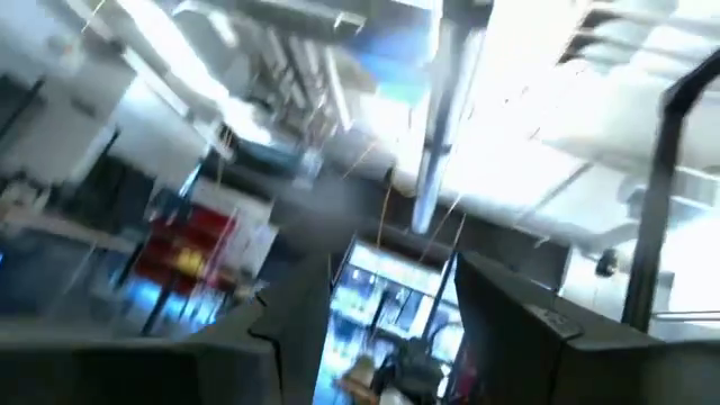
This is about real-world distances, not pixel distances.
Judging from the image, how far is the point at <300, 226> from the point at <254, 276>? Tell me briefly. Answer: Best guess: 2.6 feet.
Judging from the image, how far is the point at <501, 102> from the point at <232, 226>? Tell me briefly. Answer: Best guess: 11.0 feet.
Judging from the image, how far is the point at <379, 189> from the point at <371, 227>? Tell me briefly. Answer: Best guess: 1.6 feet.
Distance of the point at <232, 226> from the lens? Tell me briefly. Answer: Maybe 14.6 feet.
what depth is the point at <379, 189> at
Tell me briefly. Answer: About 14.9 feet from the camera.
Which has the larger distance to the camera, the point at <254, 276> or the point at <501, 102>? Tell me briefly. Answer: The point at <254, 276> is further.
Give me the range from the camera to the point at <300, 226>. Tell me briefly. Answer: Maybe 14.6 feet.
